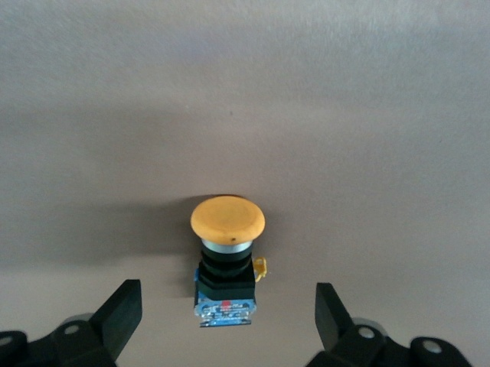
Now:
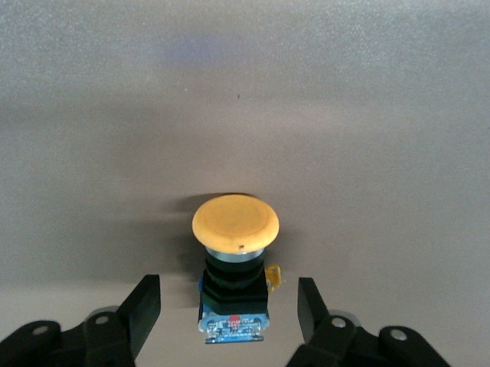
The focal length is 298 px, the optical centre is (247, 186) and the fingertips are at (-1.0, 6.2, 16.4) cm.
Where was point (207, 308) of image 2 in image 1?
[202, 294]
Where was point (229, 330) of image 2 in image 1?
[221, 314]
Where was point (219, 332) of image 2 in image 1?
[212, 316]
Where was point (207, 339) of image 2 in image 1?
[201, 322]
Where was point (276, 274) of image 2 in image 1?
[262, 265]
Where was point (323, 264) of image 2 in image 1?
[303, 256]
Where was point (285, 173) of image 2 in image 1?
[272, 177]
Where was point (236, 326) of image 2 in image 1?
[227, 310]
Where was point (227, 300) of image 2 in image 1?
[219, 286]
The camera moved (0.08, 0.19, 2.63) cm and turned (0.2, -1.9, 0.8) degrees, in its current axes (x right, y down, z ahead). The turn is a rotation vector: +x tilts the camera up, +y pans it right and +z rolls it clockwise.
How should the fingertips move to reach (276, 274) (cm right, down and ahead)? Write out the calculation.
In image 1: (262, 265)
Lens distortion: small
With the camera's turn undone = (262, 265) rotated by (-0.2, 1.9, -0.8) degrees = (273, 266)
Shift in y = 266 - 274 = -8 px, too small to triangulate
Depth ≈ 15.8 cm
Right of the camera = (x - centre x) · depth / focal length = (276 - 247) · 15.8 / 298 = 1.5 cm
Down from the camera = (y - centre y) · depth / focal length = (274 - 186) · 15.8 / 298 = 4.7 cm
From the fingertips = (right, down, depth) - fingertips = (1.5, 4.7, 15.8) - (-1.0, 6.2, 16.4) = (2.5, -1.5, -0.6) cm
Between the fingers? maybe
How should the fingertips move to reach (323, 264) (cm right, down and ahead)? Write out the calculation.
In image 1: (303, 256)
Lens distortion: small
With the camera's turn undone = (303, 256) rotated by (-0.2, 1.9, -0.8) degrees = (314, 257)
Shift in x = 314 - 323 = -9 px, too small to triangulate
Depth ≈ 17.6 cm
Right of the camera = (x - centre x) · depth / focal length = (323 - 247) · 17.6 / 298 = 4.5 cm
Down from the camera = (y - centre y) · depth / focal length = (264 - 186) · 17.6 / 298 = 4.6 cm
From the fingertips = (right, down, depth) - fingertips = (4.5, 4.6, 17.6) - (-1.0, 6.2, 16.4) = (5.5, -1.6, 1.2) cm
Between the fingers? no
